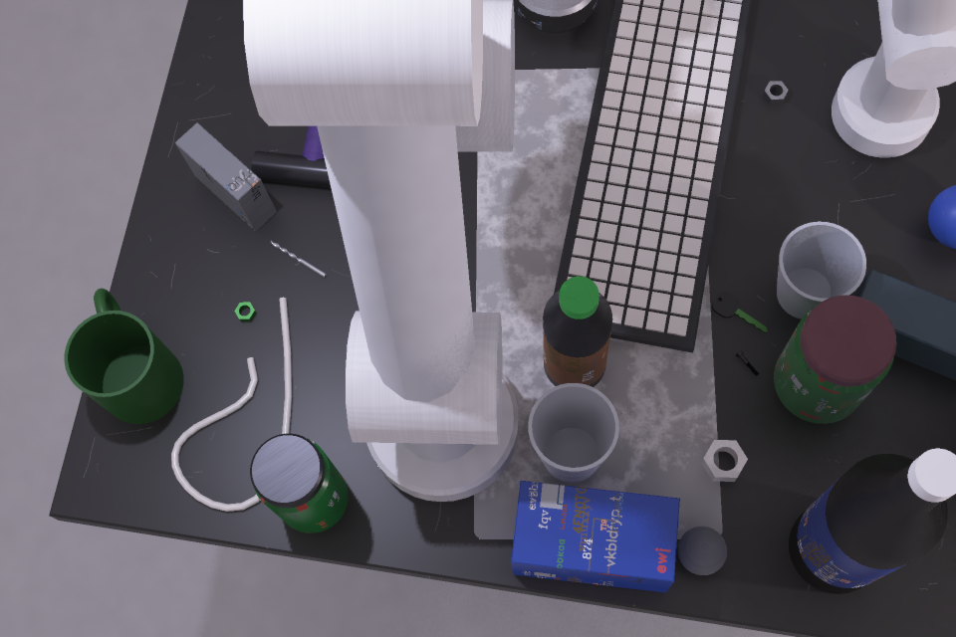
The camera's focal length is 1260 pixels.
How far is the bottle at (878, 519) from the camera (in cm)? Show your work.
Real span ~ 7.4 cm
Edge pixels: (851, 467), (903, 566)
Apparent span = sqrt((903 - 851)**2 + (566 - 467)**2) = 112 px
Distance from the camera = focal length * real span / apparent span = 1260 * 7.4 / 112 = 83.2 cm
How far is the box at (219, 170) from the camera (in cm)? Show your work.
Real span ~ 10.6 cm
Edge pixels: (182, 136), (270, 216)
Apparent span = sqrt((270 - 182)**2 + (216 - 136)**2) = 119 px
Distance from the camera = focal length * real span / apparent span = 1260 * 10.6 / 119 = 112.2 cm
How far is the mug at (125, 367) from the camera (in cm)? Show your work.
Real span ~ 11.0 cm
Edge pixels: (78, 326), (171, 408)
Apparent span = sqrt((171 - 78)**2 + (408 - 326)**2) = 124 px
Distance from the camera = focal length * real span / apparent span = 1260 * 11.0 / 124 = 111.8 cm
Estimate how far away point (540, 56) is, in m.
1.218
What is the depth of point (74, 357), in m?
1.061
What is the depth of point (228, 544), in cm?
108.8
